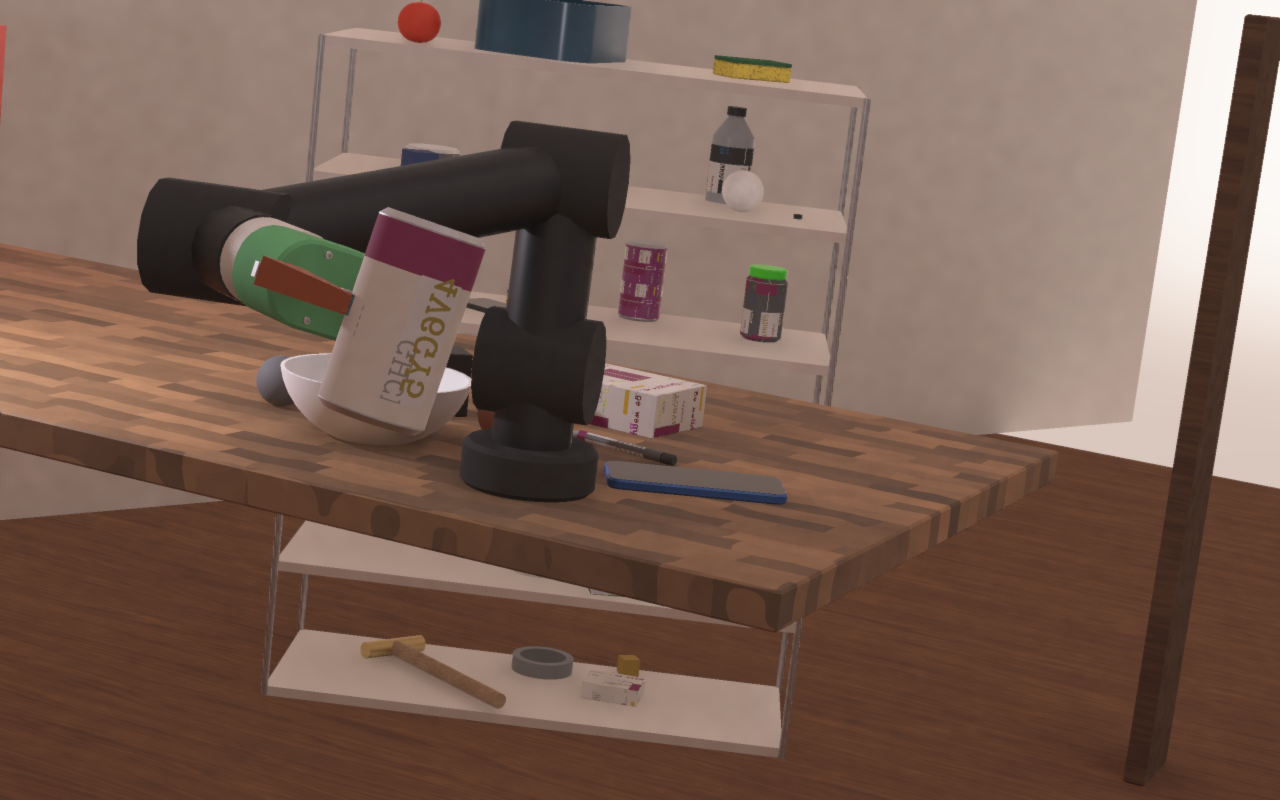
The pen at (626,447) sits 2.0 metres from the camera.
From the viewpoint of this photo, the spot at pixel (626,411) is 2.1 metres away.
From the can at (401,322) to the phone at (694,482) it is 0.6 metres.
Measured in 3D, the distance from the spot at pixel (492,454) to the pen at (626,447) is 0.2 metres.
Looking through the camera, the phone at (694,482) is about 1.9 metres away.
Ranking the can at (401,322) and the spot at pixel (492,454) by depth, the farther comes out as the spot at pixel (492,454).
Comparing the spot at pixel (630,361) with the spot at pixel (416,203), the nearer to the camera is the spot at pixel (416,203).
The distance from the camera to the spot at pixel (382,310) comes out to 1.4 metres.
